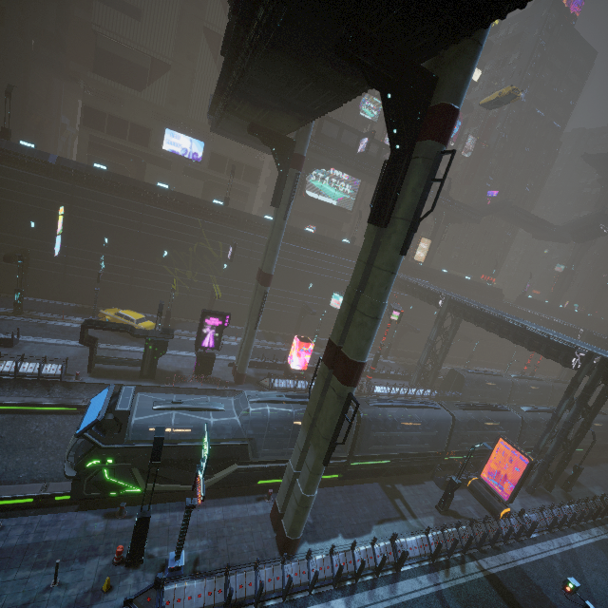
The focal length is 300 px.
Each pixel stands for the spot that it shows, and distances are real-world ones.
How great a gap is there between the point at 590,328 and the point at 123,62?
10099 centimetres

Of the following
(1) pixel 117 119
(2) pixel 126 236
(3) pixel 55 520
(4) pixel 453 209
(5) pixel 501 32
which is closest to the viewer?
(3) pixel 55 520

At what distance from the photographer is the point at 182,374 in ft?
83.8

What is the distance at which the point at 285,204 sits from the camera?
22.7 metres

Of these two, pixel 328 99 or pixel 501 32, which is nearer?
pixel 328 99

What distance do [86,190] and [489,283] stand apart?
6205 centimetres

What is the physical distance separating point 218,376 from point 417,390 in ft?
73.4

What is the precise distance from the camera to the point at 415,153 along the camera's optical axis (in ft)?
33.6

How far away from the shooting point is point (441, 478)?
2139 centimetres

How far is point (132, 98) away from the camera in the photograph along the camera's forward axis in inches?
1577

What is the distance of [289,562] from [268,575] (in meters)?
1.01

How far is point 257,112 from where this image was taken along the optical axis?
61.6 ft

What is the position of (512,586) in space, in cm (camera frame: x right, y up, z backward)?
(1091, -1479, -1591)

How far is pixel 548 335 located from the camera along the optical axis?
23766mm

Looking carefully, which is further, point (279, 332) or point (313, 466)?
point (279, 332)

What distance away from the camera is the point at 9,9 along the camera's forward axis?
33938mm

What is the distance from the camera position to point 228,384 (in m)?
26.2

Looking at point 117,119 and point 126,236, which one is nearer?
point 126,236

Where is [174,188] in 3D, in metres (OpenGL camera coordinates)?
(-19.20, 17.09, -45.00)

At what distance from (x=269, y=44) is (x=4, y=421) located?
23.9 meters

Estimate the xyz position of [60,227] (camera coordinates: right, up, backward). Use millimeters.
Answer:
(-23308, 7315, -29078)

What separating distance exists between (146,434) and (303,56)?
58.1 ft

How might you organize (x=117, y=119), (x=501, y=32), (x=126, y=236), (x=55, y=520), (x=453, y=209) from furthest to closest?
(x=501, y=32), (x=453, y=209), (x=117, y=119), (x=126, y=236), (x=55, y=520)
